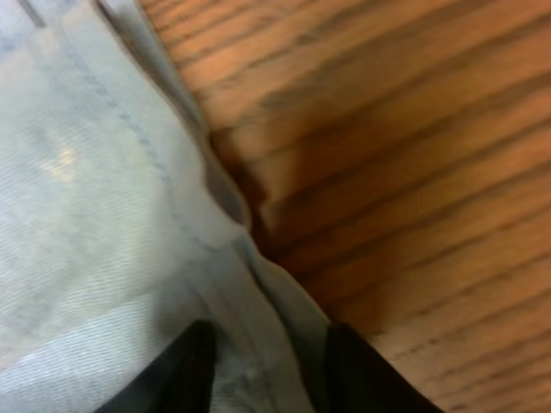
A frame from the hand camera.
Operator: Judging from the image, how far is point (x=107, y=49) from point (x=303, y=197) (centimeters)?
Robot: 5.5 cm.
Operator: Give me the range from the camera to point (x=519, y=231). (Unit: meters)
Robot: 0.090 m.
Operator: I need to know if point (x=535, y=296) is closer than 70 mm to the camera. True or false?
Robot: False.
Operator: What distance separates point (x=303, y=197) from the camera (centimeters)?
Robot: 9.0 cm.
